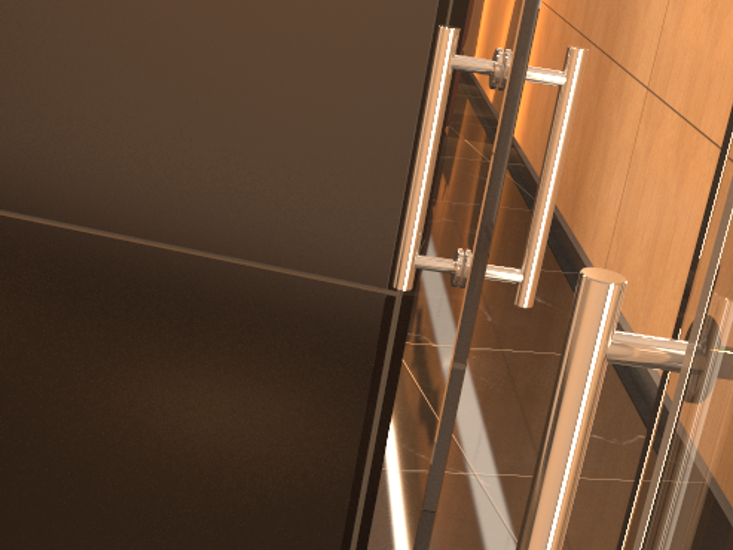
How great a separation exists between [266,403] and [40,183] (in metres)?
0.60

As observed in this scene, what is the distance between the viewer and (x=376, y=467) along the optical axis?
7.16 feet

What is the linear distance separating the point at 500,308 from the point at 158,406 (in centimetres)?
294

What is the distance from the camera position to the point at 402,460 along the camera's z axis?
1877 millimetres

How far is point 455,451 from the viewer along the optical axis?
4.03 m

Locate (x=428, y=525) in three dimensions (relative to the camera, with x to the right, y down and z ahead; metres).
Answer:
(0.08, 0.31, 1.64)

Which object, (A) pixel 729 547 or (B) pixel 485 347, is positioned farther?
(B) pixel 485 347

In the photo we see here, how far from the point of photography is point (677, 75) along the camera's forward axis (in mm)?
4983

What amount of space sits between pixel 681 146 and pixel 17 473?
9.64 feet

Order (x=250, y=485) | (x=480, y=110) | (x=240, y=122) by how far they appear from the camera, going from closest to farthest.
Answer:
(x=480, y=110), (x=240, y=122), (x=250, y=485)

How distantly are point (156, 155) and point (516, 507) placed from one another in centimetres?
177

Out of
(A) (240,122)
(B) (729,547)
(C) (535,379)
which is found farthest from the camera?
(C) (535,379)

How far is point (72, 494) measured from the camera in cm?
269

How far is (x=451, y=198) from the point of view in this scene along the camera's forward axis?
69.5 inches

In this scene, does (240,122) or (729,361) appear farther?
(240,122)

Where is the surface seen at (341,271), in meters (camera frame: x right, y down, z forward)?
(-0.05, -0.01, 2.46)

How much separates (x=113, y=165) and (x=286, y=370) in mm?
507

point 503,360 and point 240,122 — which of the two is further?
point 503,360

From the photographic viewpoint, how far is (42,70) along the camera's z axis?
2437mm

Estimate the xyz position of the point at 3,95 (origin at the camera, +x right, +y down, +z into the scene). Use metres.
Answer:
(-0.67, -0.33, 2.46)

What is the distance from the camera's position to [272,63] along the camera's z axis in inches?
93.2

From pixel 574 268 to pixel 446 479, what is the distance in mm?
2443

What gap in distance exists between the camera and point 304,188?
243 cm
